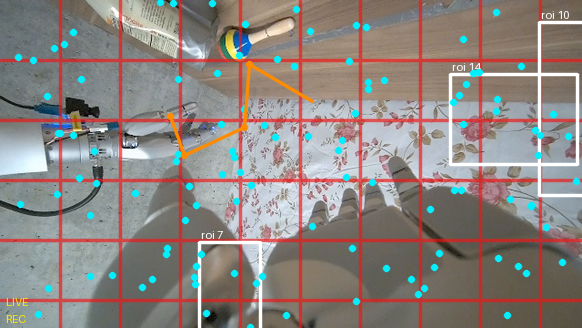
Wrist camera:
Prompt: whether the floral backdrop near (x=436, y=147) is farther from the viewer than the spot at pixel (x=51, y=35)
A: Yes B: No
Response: B

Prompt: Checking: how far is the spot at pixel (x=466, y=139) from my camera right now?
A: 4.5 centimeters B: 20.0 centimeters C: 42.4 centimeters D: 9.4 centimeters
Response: C

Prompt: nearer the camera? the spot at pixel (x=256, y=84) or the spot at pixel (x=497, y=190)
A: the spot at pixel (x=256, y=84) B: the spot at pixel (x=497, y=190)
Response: B

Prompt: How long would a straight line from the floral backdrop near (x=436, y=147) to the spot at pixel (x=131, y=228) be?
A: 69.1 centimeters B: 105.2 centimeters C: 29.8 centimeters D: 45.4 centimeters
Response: B

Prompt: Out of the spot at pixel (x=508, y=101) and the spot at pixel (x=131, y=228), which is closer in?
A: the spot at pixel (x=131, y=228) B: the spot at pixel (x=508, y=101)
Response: B

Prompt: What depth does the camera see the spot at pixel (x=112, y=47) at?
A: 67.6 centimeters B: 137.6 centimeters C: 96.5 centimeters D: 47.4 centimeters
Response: A

